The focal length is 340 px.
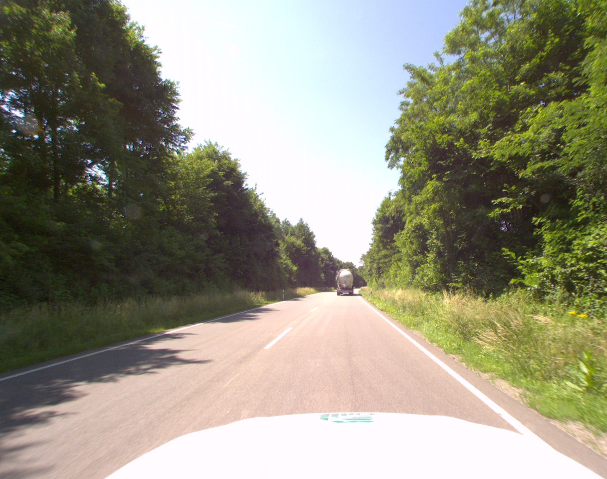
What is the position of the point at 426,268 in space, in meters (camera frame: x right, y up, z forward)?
(9.62, -2.21, 25.50)

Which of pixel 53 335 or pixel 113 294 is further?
pixel 113 294

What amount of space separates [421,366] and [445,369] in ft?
1.65

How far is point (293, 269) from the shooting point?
233 ft

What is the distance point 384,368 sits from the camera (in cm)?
582

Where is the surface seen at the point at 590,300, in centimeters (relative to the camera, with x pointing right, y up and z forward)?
(718, -146, 766)

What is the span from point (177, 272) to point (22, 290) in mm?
13475

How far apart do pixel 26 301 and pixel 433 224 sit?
23.2 meters

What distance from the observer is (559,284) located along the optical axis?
9.75 metres

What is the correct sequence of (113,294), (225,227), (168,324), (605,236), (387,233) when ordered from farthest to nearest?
(387,233) → (225,227) → (113,294) → (168,324) → (605,236)

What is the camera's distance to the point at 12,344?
8.39 m

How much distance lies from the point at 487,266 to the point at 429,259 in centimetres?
774

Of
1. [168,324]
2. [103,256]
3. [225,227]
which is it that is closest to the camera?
[168,324]

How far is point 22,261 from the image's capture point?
12.8 metres

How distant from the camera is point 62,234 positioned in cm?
1520

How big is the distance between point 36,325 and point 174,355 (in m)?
4.10

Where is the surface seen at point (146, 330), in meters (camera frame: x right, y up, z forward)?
(-5.18, -3.04, 11.82)

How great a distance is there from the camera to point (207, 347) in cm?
864

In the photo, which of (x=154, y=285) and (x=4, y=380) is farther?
(x=154, y=285)

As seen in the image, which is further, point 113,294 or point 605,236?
point 113,294

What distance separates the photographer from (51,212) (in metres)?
15.1

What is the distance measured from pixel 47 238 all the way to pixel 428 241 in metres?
21.7

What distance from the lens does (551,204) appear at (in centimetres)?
1273
